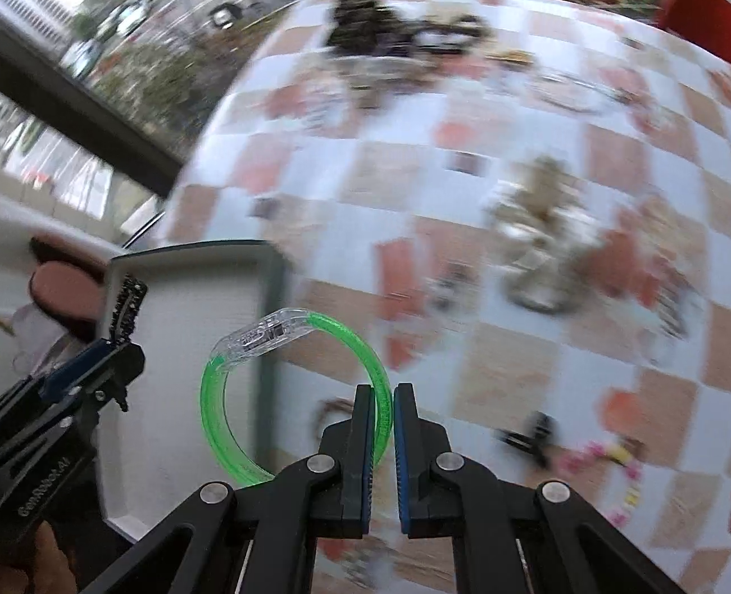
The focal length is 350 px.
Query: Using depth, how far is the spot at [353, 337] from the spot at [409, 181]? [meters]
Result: 0.178 meters
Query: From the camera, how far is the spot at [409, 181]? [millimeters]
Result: 262 millimeters
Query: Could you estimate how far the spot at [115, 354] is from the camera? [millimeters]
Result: 147 millimeters
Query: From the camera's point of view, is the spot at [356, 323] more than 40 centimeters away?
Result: nope
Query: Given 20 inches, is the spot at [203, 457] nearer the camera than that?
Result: yep
